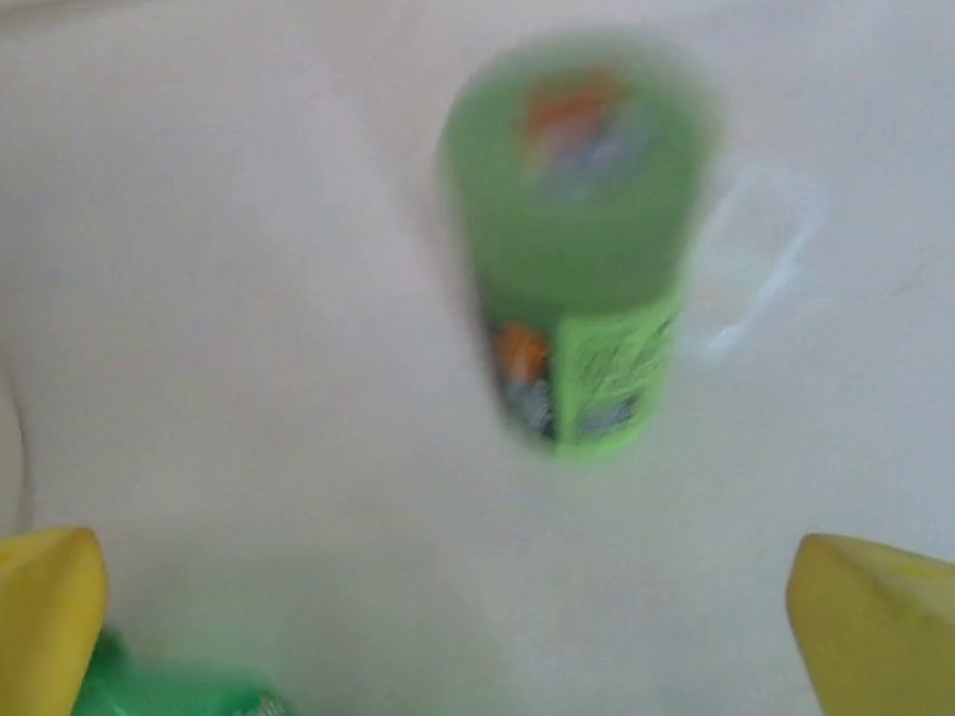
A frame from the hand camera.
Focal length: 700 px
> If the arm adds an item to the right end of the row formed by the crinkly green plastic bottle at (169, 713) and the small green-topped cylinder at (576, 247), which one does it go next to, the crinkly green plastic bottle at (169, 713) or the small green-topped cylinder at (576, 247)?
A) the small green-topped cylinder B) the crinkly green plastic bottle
A
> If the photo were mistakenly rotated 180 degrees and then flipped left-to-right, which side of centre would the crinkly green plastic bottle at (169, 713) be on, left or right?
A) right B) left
B
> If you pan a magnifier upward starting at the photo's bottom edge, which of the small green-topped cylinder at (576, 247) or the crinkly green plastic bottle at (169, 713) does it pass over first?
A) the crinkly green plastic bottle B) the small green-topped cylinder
A
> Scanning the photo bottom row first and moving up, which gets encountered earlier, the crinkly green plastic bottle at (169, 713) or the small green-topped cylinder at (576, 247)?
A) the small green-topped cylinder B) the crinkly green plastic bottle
B
